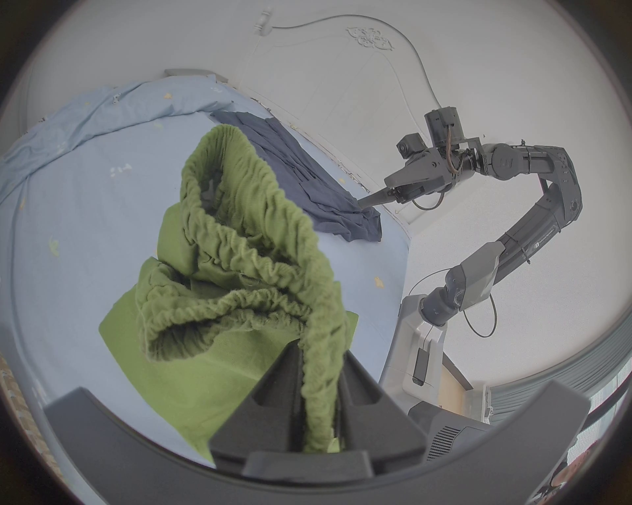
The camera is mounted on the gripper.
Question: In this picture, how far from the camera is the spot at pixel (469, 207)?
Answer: 52.3 centimeters

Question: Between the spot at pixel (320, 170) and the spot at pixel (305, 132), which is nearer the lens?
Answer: The spot at pixel (320, 170)

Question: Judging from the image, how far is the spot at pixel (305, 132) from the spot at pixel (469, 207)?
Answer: 80.8 centimeters

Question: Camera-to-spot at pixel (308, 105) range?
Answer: 65.5 centimeters

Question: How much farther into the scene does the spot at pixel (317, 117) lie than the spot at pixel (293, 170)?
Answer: 19.4 centimeters

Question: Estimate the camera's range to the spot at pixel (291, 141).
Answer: 57.0 centimeters

